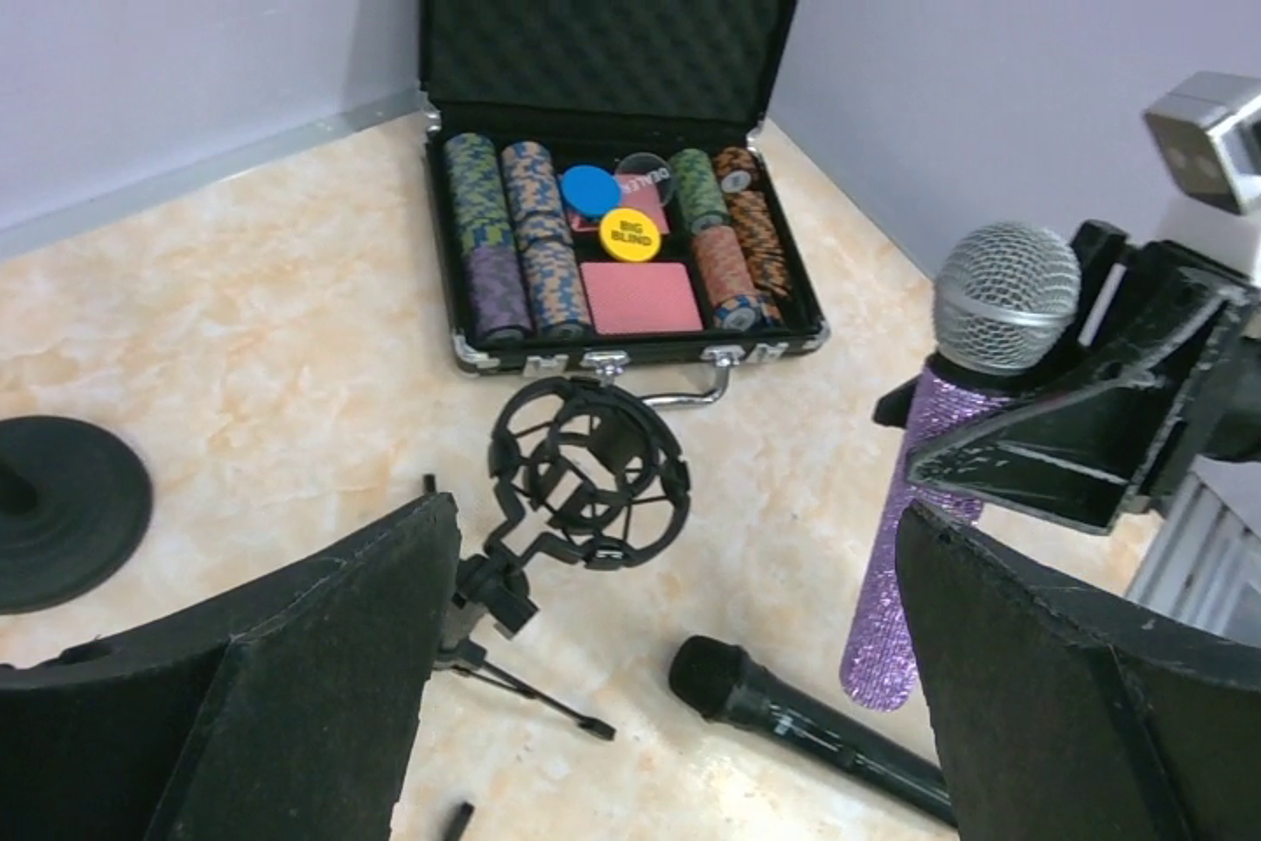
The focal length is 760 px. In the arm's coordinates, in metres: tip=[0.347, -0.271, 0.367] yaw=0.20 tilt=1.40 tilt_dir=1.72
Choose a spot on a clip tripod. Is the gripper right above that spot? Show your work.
Clip tripod: at (603, 424)
Going straight down, the gripper lands at: (481, 741)
Offset right in the picture ≈ 0.023 m
Offset up in the picture ≈ 0.118 m
Picture right, in the arm's axes = (cos(yaw), sin(yaw)) = (cos(0.20), sin(0.20)) = (0.980, 0.199)
Picture up, in the arm's axes = (-sin(yaw), cos(yaw)) = (-0.199, 0.980)
Move = offset right × picture right + offset up × picture up = 0.023 × (0.980, 0.199) + 0.118 × (-0.199, 0.980) = (-0.001, 0.120) m
Goal = tip + move = (0.347, -0.271) + (-0.001, 0.120) = (0.346, -0.151) m
Distance to move = √((-0.001)² + 0.120²) = 0.120 m
Lined up (within 0.02 m)? 0.120 ≥ 0.02, so no
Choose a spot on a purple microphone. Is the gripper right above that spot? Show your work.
Purple microphone: at (1004, 307)
Going straight down, the gripper lands at: (481, 741)
Offset right in the picture ≈ 0.133 m
Offset up in the picture ≈ 0.110 m
Picture right, in the arm's axes = (cos(yaw), sin(yaw)) = (cos(0.20), sin(0.20)) = (0.980, 0.199)
Picture up, in the arm's axes = (-sin(yaw), cos(yaw)) = (-0.199, 0.980)
Move = offset right × picture right + offset up × picture up = 0.133 × (0.980, 0.199) + 0.110 × (-0.199, 0.980) = (0.108, 0.134) m
Goal = tip + move = (0.347, -0.271) + (0.108, 0.134) = (0.455, -0.137) m
Distance to move = √(0.108² + 0.134²) = 0.172 m
Lined up (within 0.02 m)? 0.172 ≥ 0.02, so no
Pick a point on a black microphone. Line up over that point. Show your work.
Black microphone: at (720, 682)
Going straight down, the gripper lands at: (481, 741)
Offset right in the picture ≈ 0.133 m
Offset up in the picture ≈ 0.034 m
Picture right, in the arm's axes = (cos(yaw), sin(yaw)) = (cos(0.20), sin(0.20)) = (0.980, 0.199)
Picture up, in the arm's axes = (-sin(yaw), cos(yaw)) = (-0.199, 0.980)
Move = offset right × picture right + offset up × picture up = 0.133 × (0.980, 0.199) + 0.034 × (-0.199, 0.980) = (0.124, 0.060) m
Goal = tip + move = (0.347, -0.271) + (0.124, 0.060) = (0.471, -0.211) m
Distance to move = √(0.124² + 0.060²) = 0.138 m
Lined up before moving (within 0.02 m)? 0.138 ≥ 0.02, so no
